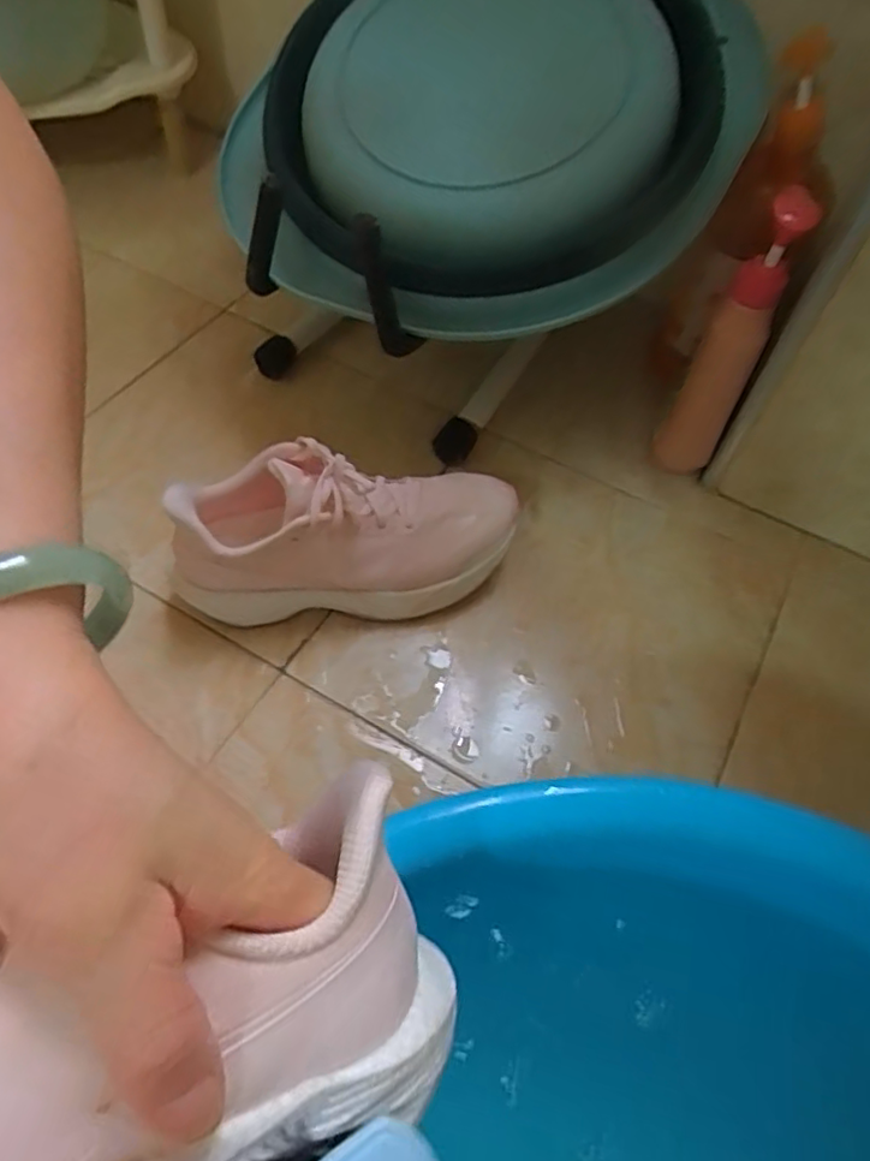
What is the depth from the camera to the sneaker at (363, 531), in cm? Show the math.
Opposite edges: (172, 536), (517, 524)
True span across the line of sight ≈ 25.0 cm
Apparent span = sqrt((517 - 172)^2 + (536 - 524)^2) = 345 px
Focal length ≈ 710 px
Depth = focal length * true span / apparent span = 710 * 25.0 / 345 = 51.4 cm
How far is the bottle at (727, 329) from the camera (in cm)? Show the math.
Opposite edges: (807, 189), (670, 472)
True span across the line of sight ≈ 25.2 cm
Apparent span = sqrt((807 - 670)^2 + (472 - 189)^2) = 314 px
Depth = focal length * true span / apparent span = 710 * 25.2 / 314 = 57.0 cm
